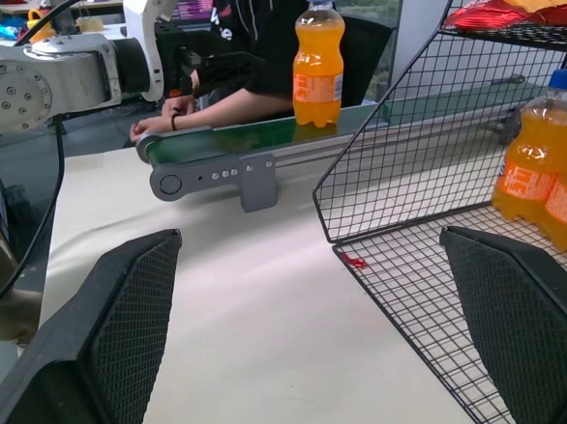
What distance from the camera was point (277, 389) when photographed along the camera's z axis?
26.7 cm

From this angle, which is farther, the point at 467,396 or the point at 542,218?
the point at 542,218

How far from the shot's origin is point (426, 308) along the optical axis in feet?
1.082

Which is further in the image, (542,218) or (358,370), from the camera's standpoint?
(542,218)

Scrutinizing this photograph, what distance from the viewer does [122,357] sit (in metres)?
0.066

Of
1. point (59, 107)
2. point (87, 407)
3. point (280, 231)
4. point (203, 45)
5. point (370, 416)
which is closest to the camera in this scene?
point (87, 407)

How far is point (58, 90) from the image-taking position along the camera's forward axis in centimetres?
30.9

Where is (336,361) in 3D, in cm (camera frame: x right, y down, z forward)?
(4.0, 11.3, 28.6)

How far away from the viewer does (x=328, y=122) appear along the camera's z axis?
0.510 m

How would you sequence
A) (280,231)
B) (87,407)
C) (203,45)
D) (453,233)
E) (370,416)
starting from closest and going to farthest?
1. (87,407)
2. (453,233)
3. (370,416)
4. (203,45)
5. (280,231)

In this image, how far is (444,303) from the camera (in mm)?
334

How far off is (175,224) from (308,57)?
0.846 ft

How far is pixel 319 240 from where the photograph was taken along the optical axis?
1.354 ft

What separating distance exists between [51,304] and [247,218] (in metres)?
0.214

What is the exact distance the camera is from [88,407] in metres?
0.060

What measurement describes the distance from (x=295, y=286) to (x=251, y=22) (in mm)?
681

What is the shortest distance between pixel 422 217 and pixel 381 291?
0.136 meters

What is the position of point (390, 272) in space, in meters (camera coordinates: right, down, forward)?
(0.103, 0.058, 0.367)

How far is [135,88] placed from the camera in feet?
1.173

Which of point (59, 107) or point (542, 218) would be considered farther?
point (542, 218)

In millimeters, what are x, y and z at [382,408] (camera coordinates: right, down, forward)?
(67, 133, 255)

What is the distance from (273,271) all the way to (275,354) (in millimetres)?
96

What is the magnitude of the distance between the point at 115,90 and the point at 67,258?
0.180m
